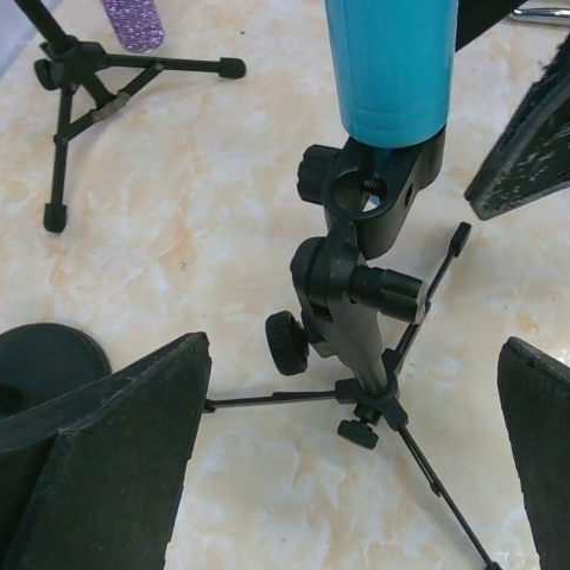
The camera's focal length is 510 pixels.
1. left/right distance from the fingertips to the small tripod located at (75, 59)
195 mm to the left.
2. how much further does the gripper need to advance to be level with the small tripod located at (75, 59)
About 275 mm.
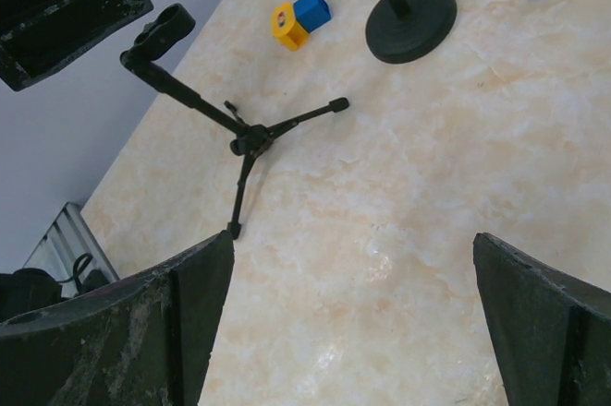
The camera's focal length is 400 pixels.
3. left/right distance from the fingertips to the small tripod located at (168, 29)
172 mm to the left.
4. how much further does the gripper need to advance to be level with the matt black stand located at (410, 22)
About 347 mm.
